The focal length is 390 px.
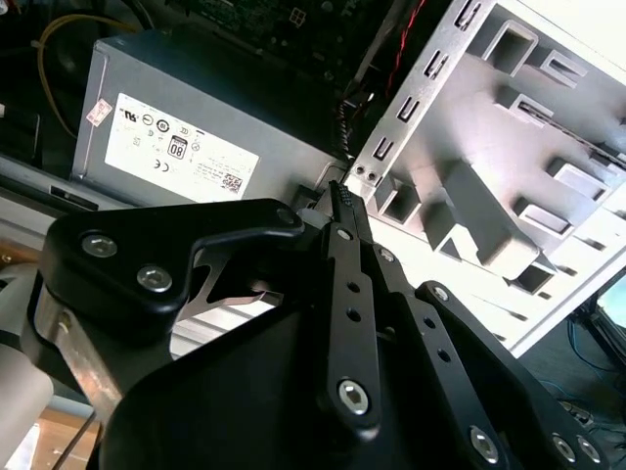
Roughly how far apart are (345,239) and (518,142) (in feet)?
1.001

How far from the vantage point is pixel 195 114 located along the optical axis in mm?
199

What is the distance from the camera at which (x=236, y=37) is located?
309 millimetres

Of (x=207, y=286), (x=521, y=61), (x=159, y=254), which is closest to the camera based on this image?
(x=159, y=254)

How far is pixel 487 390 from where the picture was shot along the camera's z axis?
0.092 meters

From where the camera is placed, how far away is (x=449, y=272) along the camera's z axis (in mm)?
443

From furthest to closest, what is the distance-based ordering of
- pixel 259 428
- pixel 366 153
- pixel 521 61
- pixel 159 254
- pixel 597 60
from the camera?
pixel 597 60 → pixel 521 61 → pixel 366 153 → pixel 159 254 → pixel 259 428

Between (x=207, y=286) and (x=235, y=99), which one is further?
(x=235, y=99)

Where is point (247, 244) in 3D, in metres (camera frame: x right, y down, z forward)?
(-0.017, 0.003, 0.105)

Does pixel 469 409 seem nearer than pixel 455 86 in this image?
Yes

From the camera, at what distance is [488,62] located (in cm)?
31.6

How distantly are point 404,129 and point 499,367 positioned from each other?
0.122 metres

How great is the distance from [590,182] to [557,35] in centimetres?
13.9

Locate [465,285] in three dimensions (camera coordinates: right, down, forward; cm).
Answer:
(17.9, 6.3, 45.2)

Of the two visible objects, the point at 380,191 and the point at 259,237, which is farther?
the point at 380,191

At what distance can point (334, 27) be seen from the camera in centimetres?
30.0

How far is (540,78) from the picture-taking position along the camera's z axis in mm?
323

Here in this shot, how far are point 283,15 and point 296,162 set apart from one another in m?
0.156

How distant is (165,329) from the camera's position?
75mm

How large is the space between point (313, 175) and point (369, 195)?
0.108ft

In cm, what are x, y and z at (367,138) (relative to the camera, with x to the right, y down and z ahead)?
(2.8, -4.7, 19.5)

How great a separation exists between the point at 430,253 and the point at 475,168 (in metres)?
0.106

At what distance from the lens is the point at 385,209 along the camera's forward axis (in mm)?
362
